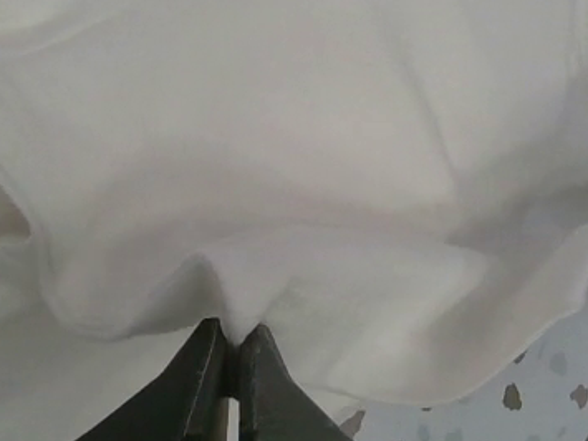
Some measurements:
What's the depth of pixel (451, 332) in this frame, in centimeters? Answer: About 20.0 centimeters.
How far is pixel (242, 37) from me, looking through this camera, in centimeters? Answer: About 19.2 centimeters.
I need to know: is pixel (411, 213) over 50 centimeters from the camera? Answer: No.
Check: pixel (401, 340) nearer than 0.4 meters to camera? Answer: Yes.
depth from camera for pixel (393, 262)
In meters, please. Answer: About 0.178 meters.
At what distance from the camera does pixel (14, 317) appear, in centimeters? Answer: About 16.8 centimeters.
